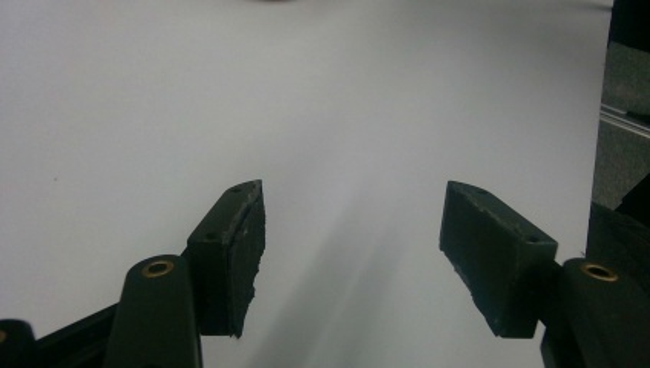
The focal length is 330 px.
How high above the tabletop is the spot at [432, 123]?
0.0 centimetres

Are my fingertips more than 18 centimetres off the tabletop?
no

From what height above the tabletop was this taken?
18.1 centimetres

